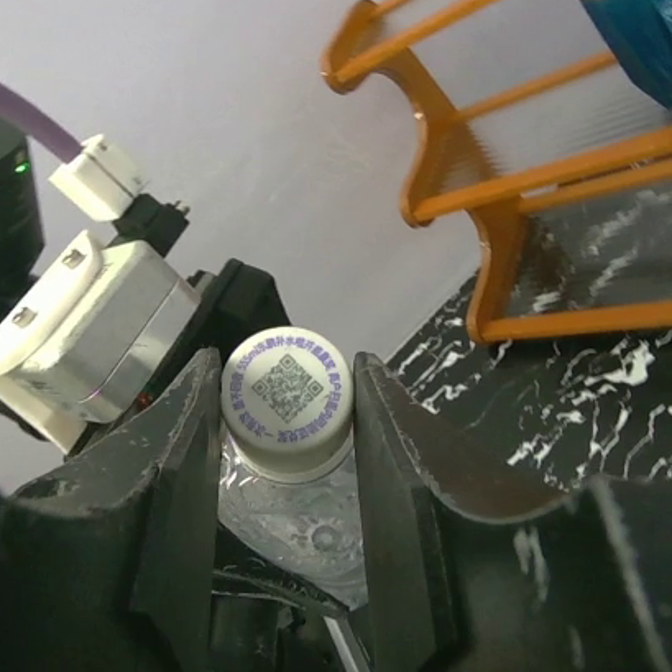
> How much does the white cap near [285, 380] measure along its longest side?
About 3.2 cm.
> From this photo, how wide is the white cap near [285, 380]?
That'd be about 2.2 cm.
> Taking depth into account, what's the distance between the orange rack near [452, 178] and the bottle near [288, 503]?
My estimate is 49.4 cm.
